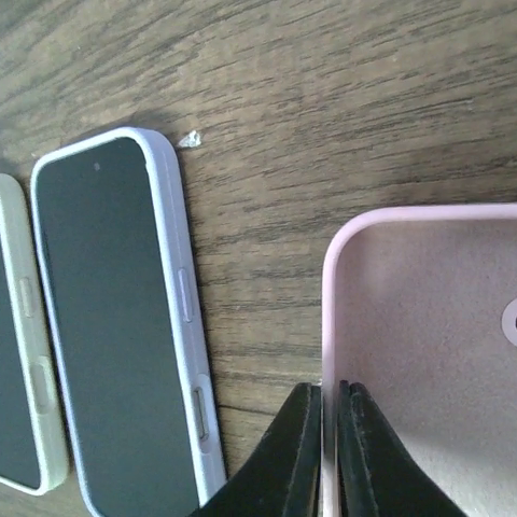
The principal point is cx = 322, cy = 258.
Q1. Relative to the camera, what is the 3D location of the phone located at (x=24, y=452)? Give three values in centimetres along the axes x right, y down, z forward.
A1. -14.0, 9.2, 19.6

